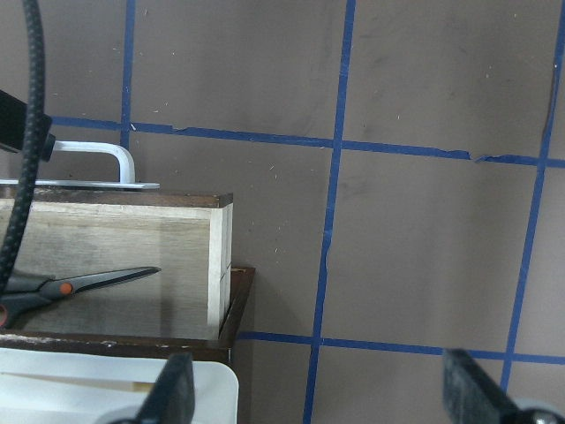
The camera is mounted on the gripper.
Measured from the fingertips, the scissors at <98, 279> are 266 mm away.
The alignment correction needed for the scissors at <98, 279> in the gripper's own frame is 177 mm left and 21 mm down.
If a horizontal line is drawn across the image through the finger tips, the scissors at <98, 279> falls above it.
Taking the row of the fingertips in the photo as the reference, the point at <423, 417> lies below it.
